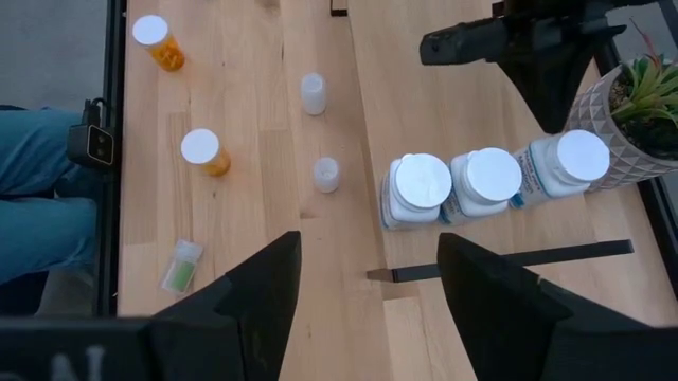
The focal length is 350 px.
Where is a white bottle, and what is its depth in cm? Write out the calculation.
Location: (485, 168)
Endpoints: (468, 152), (487, 215)
Span in the image = √((487 - 468)² + (215 - 152)²) = 66 px
True span ≈ 4.9 cm
Distance = focal length × true span / span in the image = 350 × 4.9 / 66 = 26.0 cm
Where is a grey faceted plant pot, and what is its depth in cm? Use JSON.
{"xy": [637, 167], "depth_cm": 38.1}
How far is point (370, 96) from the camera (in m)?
0.342
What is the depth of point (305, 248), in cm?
44.9
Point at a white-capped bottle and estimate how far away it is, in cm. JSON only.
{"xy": [417, 179], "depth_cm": 23.7}
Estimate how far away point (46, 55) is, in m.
1.405
